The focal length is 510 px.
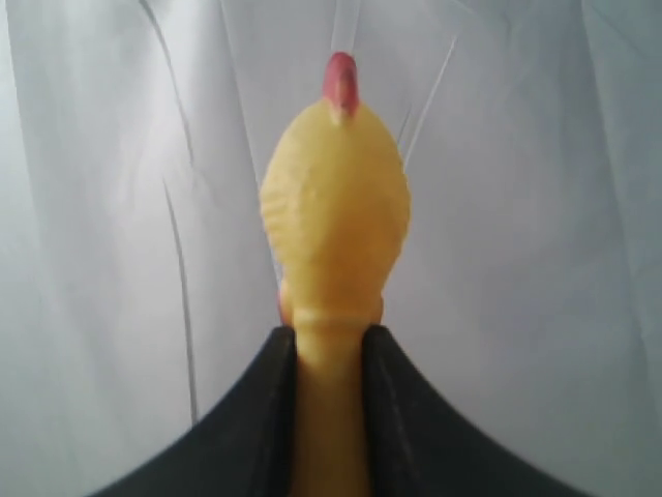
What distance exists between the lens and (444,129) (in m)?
0.417

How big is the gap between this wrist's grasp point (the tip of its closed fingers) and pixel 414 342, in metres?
0.315

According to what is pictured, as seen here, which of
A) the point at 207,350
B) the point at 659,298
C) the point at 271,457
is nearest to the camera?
the point at 271,457

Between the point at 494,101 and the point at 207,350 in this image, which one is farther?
the point at 207,350

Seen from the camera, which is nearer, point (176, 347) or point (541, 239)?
point (541, 239)

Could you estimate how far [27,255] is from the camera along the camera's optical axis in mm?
544

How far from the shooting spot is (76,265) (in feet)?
1.718

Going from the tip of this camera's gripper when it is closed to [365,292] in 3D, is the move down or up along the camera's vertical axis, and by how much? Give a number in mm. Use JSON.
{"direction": "up", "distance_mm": 18}

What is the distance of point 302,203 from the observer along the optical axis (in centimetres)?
10.4

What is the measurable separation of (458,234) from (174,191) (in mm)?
268

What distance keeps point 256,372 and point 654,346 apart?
0.379 meters

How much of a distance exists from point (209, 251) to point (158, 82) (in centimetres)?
17.4

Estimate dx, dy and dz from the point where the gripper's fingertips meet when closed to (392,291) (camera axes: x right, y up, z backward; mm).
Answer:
(53, -23, -306)

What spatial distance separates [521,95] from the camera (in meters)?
0.401

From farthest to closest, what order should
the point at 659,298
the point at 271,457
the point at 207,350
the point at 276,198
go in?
the point at 207,350, the point at 659,298, the point at 276,198, the point at 271,457

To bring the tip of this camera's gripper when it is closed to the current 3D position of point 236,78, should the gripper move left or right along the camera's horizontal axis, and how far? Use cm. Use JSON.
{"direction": "left", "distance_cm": 8.6}

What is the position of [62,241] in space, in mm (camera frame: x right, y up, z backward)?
(-275, -16, -530)

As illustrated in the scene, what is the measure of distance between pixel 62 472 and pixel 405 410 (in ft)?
1.882

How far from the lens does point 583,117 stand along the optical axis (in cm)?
38.8

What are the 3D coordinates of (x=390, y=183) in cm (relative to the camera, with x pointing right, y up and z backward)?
(1.3, 0.9, -10.8)

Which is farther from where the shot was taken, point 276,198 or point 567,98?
point 567,98

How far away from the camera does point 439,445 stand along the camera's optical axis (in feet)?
0.233

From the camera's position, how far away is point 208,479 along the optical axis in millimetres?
62

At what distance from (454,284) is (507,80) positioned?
0.546 ft

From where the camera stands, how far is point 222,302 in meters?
0.471

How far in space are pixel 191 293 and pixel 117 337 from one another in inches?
3.73

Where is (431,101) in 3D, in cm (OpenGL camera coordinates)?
(8.4, 10.2, -42.1)
